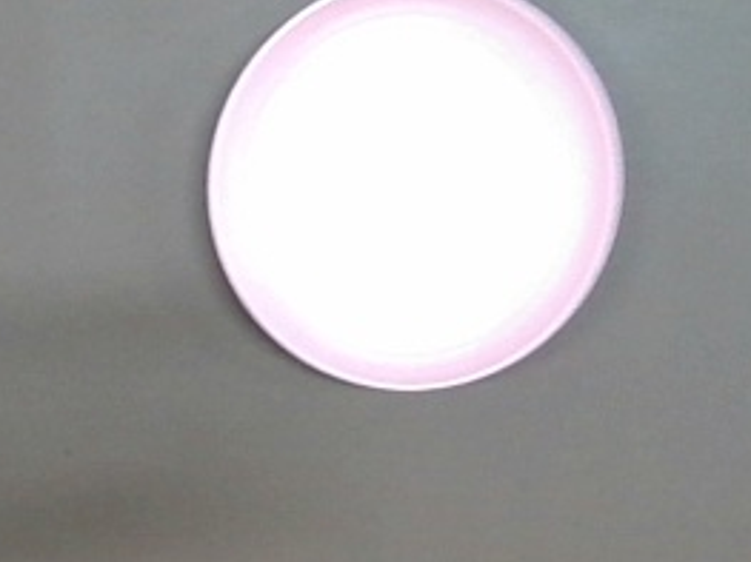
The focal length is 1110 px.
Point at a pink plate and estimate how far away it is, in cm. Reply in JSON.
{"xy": [418, 158], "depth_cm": 53.8}
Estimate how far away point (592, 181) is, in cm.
53.2
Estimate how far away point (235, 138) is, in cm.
53.0
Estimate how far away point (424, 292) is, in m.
0.551
